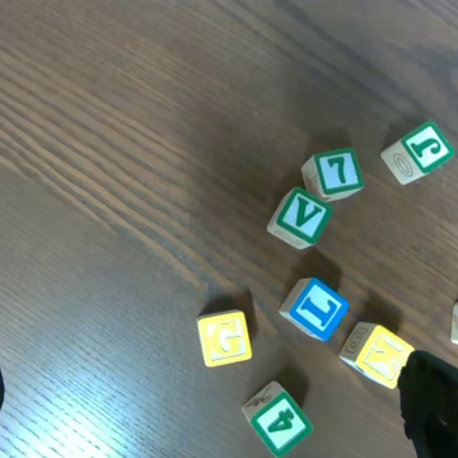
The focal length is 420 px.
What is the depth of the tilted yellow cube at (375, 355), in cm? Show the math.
Real size ≈ 3.3 cm
Endpoints: (364, 374), (391, 331)
Size in the image = √((391 − 364)² + (374 − 331)²) = 51 px
Distance = focal length × real size / size in the image = 420 × 3.3 / 51 = 27.2 cm
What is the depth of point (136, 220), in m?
0.302
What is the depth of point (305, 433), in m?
0.256
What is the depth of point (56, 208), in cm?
30.1
